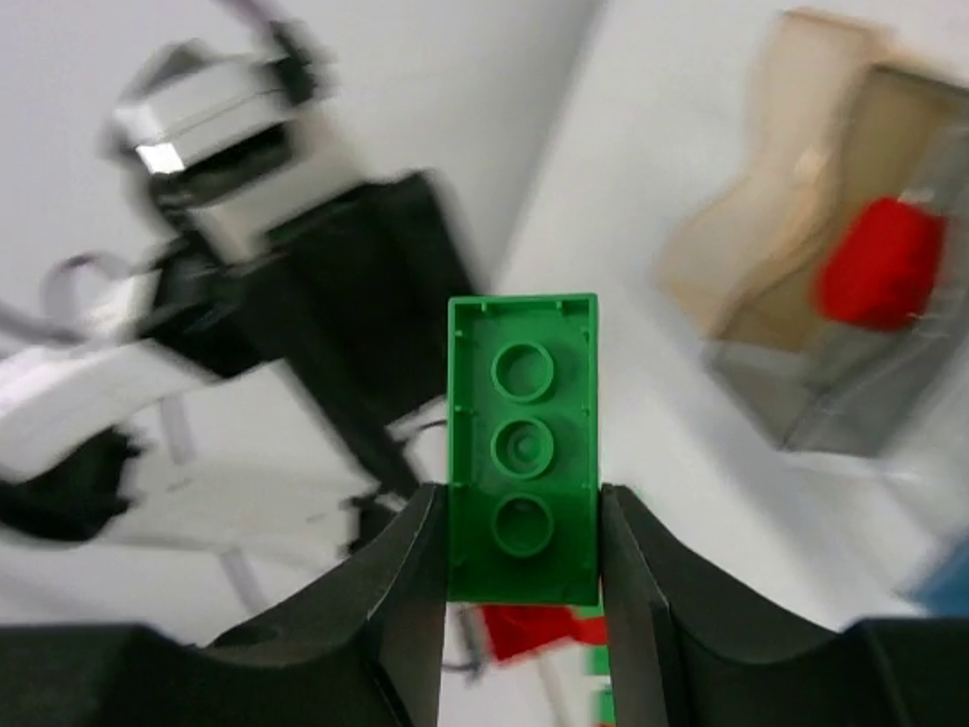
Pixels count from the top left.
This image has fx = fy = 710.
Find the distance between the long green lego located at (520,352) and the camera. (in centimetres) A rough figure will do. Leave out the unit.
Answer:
14
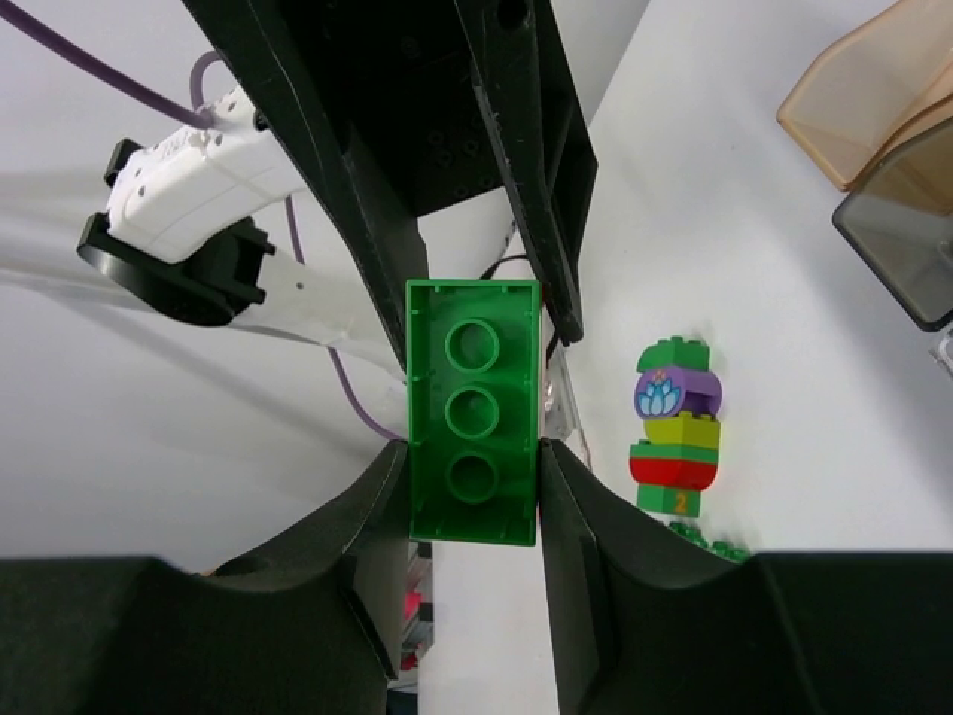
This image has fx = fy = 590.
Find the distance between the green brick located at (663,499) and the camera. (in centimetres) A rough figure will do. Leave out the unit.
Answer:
41
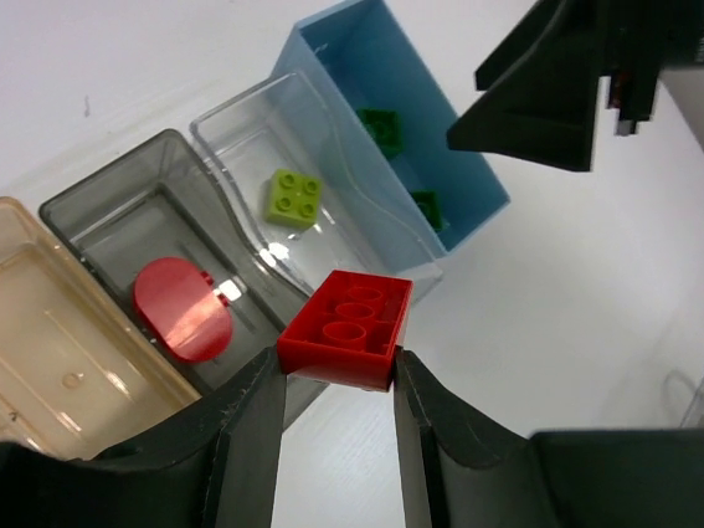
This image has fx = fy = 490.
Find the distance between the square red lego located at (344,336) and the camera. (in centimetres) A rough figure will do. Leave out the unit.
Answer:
15
